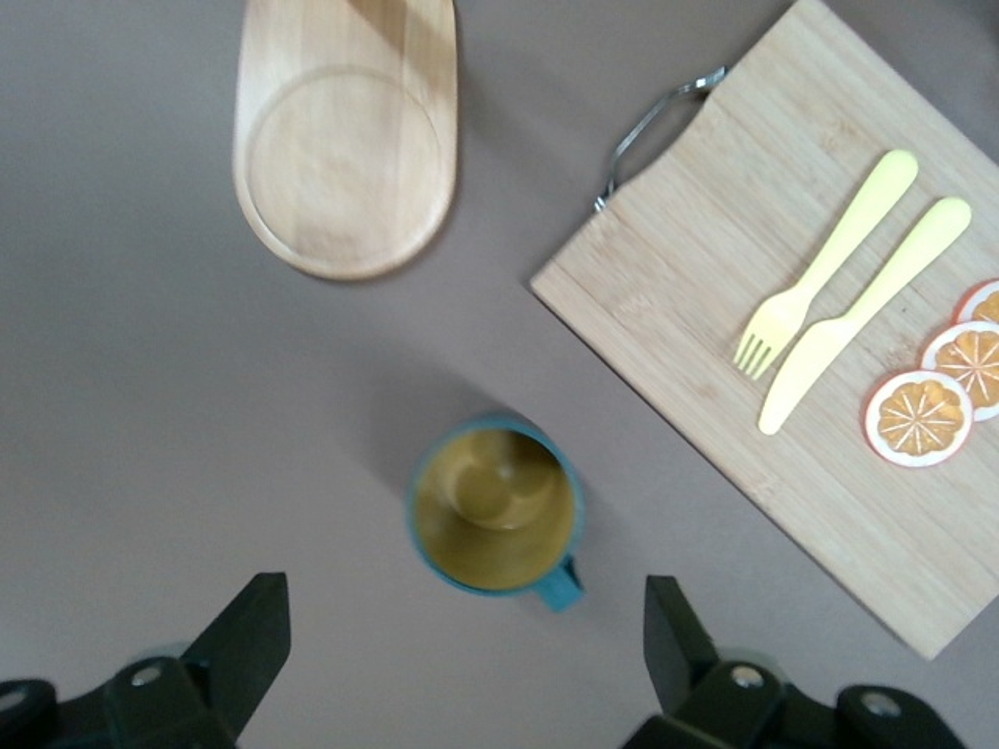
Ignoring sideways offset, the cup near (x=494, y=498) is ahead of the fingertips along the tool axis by 21.0 cm.
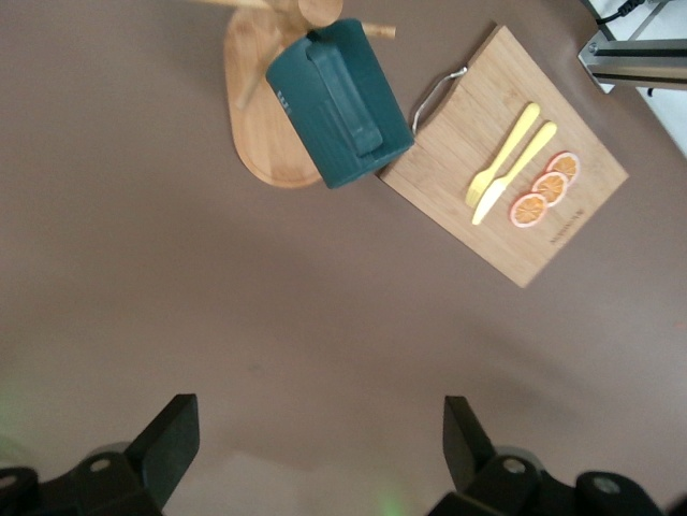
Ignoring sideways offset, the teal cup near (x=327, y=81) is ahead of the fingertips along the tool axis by 11.2 cm.
